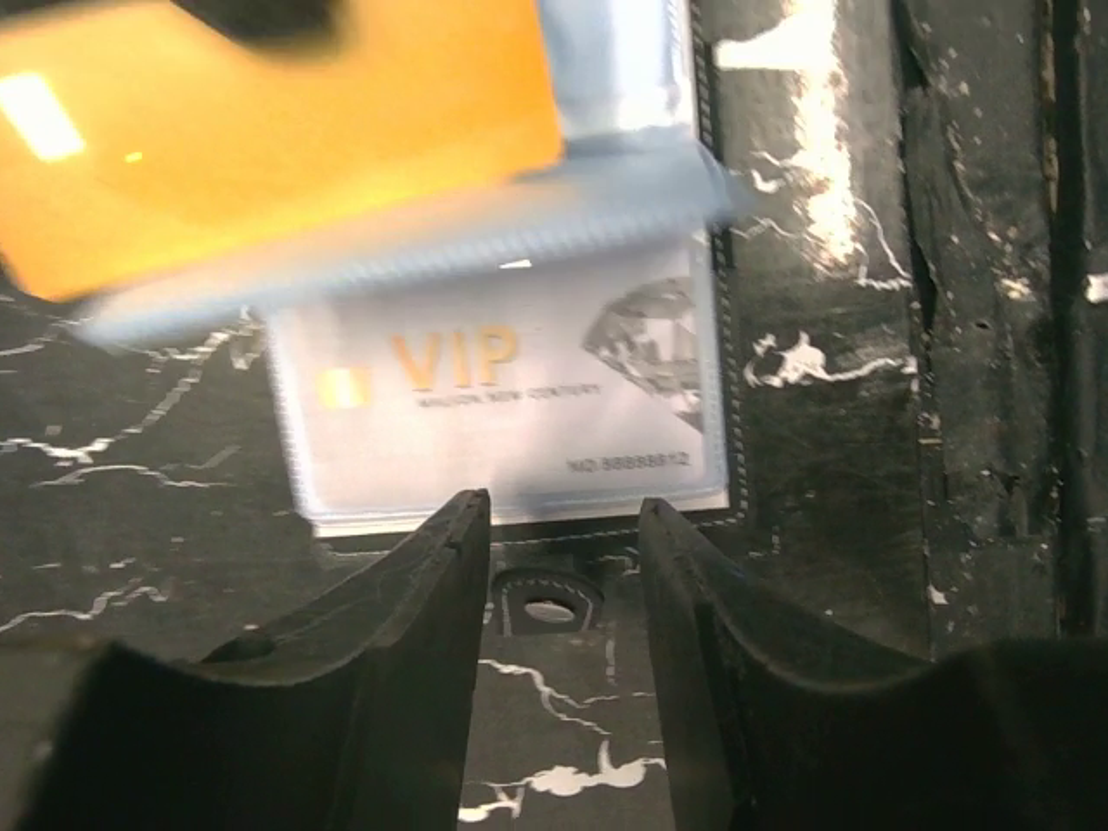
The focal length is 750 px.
Q: Which is horizontally closer to the right edge of the image, the gold credit card near (139, 146) or the silver VIP card near (521, 381)?
A: The silver VIP card.
Q: Pulled directly away from the camera, would the silver VIP card near (521, 381) lead the way ahead of the gold credit card near (139, 146)?
A: Yes.
Q: If someone viewed this photo upside down, would the gold credit card near (139, 146) look lower than the silver VIP card near (521, 381) to them?
A: Yes.
Q: With pixel rows counted downward from the top edge, which has the larger row number, the silver VIP card near (521, 381) or the gold credit card near (139, 146)?
A: The silver VIP card.
Q: Suppose the gold credit card near (139, 146) gets bumped leftward in the photo. Does that move it toward the centre?
A: No.
Q: Dragging both straight at the camera, does the silver VIP card near (521, 381) reach it after the gold credit card near (139, 146)?
A: Yes.
